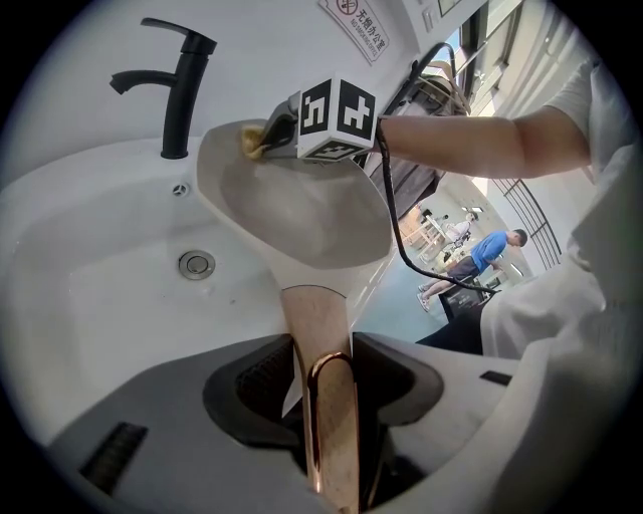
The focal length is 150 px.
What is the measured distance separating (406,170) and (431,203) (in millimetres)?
4179

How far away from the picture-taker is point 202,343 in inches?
5.90

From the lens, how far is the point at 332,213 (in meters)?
0.299

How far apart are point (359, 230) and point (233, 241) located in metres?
0.238

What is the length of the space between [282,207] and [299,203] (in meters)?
0.037

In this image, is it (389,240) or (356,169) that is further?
(356,169)

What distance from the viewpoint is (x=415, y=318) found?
1.642 metres

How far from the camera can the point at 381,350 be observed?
0.062 m

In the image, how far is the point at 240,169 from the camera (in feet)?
0.712

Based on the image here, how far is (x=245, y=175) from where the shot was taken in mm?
228

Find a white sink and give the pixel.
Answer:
[91,302]

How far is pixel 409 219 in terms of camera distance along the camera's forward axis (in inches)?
120.18

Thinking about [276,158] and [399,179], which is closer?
[276,158]

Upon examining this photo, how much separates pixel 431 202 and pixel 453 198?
0.708 meters

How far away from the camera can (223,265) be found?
22.7cm

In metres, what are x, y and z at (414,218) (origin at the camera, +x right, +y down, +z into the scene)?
(2.146, -0.932, 3.112)

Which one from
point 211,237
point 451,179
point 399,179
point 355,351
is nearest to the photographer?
point 355,351

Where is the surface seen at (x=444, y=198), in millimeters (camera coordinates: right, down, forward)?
(3482, -1712, 3413)
